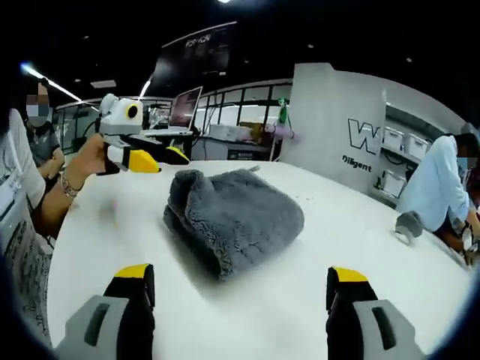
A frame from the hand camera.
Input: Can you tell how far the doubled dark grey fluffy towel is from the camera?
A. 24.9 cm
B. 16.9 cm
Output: B
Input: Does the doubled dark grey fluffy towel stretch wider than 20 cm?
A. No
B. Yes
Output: A
